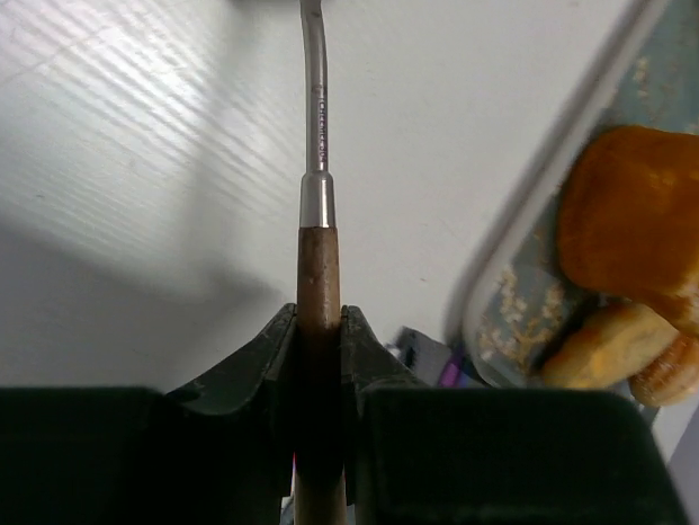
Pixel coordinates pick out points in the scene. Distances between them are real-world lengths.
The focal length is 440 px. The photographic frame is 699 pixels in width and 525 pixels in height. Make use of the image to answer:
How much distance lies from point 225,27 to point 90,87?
1.74 inches

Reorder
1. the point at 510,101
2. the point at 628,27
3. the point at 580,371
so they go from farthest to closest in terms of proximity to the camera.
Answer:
the point at 580,371
the point at 628,27
the point at 510,101

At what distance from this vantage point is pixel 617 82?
10.18 inches

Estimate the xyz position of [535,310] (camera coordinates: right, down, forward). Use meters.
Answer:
(0.124, 0.032, 0.297)

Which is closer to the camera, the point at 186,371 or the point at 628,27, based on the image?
the point at 186,371

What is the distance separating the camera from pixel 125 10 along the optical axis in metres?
0.119

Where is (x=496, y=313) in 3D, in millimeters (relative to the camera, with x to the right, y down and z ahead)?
(90, 31, 272)

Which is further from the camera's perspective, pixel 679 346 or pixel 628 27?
pixel 679 346

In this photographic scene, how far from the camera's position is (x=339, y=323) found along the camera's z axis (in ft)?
0.392

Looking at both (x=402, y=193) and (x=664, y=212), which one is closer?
(x=402, y=193)

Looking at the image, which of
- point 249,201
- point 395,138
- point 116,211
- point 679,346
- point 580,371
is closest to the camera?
point 116,211

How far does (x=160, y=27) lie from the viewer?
4.92 inches

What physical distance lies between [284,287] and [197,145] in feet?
0.208

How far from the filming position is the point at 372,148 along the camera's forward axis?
18.2 centimetres

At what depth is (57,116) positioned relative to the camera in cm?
11.6

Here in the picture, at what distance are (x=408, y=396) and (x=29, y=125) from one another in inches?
5.03

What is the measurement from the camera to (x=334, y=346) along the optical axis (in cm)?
11.5

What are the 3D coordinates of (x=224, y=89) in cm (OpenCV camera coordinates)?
(-4.0, -5.5, 14.1)

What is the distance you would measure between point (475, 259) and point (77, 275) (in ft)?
0.629

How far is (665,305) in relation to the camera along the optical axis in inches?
9.99

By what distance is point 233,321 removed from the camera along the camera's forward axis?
16.7 cm

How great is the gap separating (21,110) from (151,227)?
0.045 meters

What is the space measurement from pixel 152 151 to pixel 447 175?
0.441 ft
